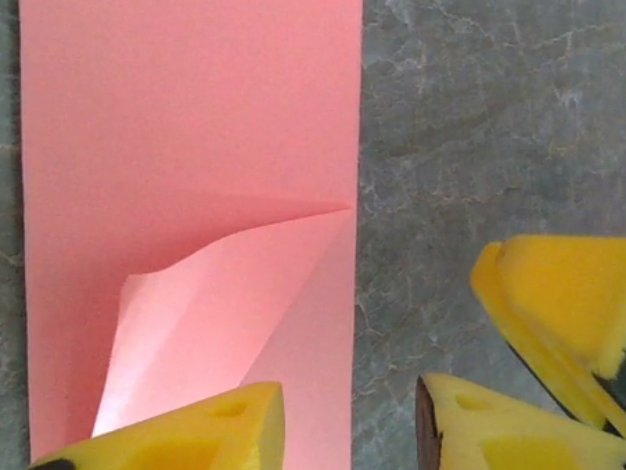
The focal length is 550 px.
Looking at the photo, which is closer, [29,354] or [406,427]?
[29,354]

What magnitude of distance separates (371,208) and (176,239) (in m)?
0.071

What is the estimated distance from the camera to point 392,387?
20.0 centimetres

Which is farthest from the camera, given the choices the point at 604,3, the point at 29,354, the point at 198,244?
the point at 604,3

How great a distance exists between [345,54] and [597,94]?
0.201 meters

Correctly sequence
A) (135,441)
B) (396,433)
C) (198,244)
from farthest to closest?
1. (396,433)
2. (198,244)
3. (135,441)

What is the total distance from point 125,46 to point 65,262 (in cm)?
4.9

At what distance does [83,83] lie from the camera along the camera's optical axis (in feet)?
0.385

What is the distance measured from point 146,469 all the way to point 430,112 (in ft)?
0.518

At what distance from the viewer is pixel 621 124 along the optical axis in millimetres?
325

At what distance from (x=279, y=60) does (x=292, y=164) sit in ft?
0.096

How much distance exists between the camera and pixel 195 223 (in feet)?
0.457

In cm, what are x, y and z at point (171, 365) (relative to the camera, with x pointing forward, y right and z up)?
(14.0, -3.5, -3.2)

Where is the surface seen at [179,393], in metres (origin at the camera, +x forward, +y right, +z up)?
(0.143, -0.034, -0.040)

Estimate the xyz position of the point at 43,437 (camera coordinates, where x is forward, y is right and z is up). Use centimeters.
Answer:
(12.2, -5.7, -4.3)

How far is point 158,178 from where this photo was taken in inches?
5.17

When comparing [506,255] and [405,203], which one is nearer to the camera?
[506,255]

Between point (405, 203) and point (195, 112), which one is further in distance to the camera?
point (405, 203)

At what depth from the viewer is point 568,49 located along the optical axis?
266mm

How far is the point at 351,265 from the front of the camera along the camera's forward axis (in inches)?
7.02

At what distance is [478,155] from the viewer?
22.1 cm

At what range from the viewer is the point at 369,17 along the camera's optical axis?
17.1 cm

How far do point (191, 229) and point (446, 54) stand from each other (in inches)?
4.76
